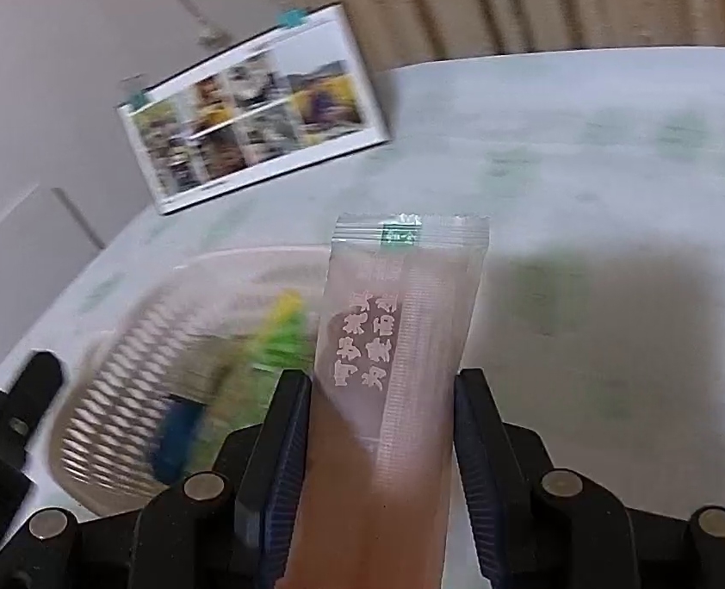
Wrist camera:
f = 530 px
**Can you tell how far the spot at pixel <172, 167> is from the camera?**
approx. 56 centimeters

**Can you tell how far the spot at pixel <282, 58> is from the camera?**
approx. 47 centimeters

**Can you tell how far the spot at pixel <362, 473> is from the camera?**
approx. 11 centimeters

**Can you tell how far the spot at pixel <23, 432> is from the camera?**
approx. 15 centimeters

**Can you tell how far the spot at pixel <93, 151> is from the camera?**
approx. 94 centimeters

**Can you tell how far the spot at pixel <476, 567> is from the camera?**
approx. 19 centimeters

